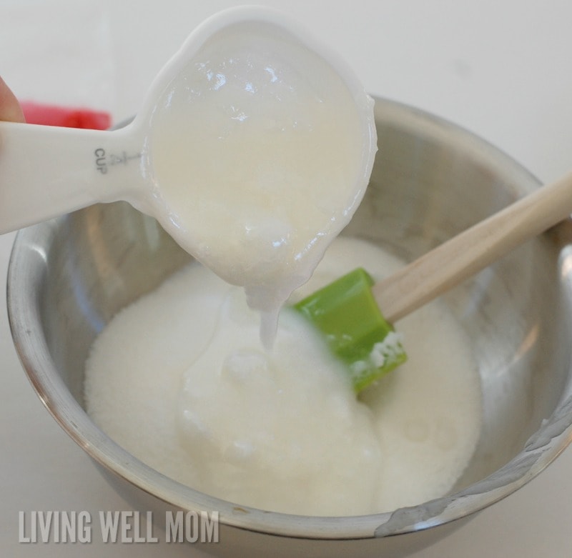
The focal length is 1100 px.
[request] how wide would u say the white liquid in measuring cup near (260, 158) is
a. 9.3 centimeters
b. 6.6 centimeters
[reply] b.
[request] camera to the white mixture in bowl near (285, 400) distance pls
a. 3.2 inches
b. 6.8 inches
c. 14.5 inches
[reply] c.
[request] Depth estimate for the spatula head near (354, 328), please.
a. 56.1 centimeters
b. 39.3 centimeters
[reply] b.
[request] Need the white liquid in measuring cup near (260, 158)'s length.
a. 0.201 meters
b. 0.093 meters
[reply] b.
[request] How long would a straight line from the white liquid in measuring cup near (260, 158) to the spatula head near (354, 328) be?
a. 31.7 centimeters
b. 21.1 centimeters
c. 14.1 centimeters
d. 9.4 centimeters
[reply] d.
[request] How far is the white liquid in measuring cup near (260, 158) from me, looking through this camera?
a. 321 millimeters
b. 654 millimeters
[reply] a.
